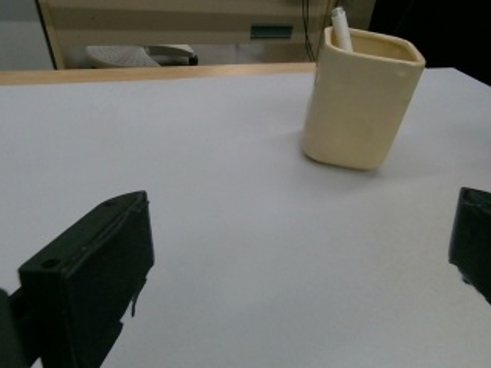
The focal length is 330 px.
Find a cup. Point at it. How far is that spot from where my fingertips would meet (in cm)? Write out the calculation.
Where the fingertips would meet: at (294, 206), depth ~ 11.4 cm
Cup: at (361, 97), depth ~ 27.6 cm
Ahead = object depth - fingertip depth = 27.6 - 11.4 = 16.2 cm
Right of the fingertips ~ 7.0 cm
Down from the fingertips ~ -8.0 cm
Straight-line distance = sqrt(ahead**2 + right**2 + down**2) = sqrt(16.2**2 + 7.0**2 + (-8.0)**2) = 19.4 cm
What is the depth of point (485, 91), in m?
0.559
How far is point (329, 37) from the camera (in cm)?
28.0
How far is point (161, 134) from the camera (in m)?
0.335
